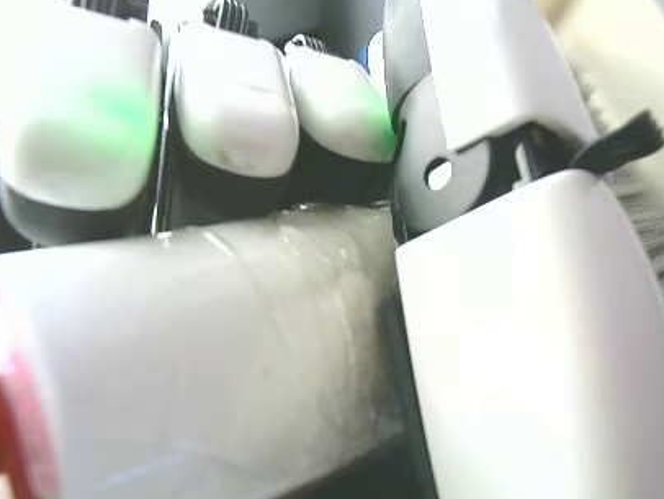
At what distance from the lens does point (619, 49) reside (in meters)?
0.201

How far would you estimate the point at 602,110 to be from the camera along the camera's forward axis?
21.8 cm

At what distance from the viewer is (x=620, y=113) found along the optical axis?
8.25 inches

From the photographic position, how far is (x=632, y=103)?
20.2 cm

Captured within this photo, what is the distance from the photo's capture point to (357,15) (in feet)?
1.413
